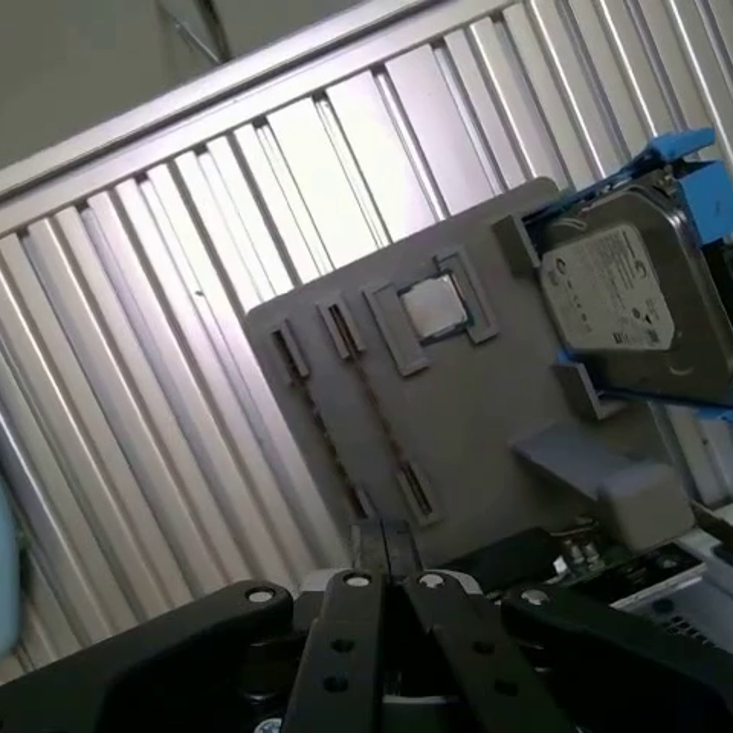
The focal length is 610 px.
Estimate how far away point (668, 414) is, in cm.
38.4
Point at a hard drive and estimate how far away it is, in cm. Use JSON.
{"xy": [657, 309], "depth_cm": 25.8}
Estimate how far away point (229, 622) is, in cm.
10.1
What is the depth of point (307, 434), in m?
0.372
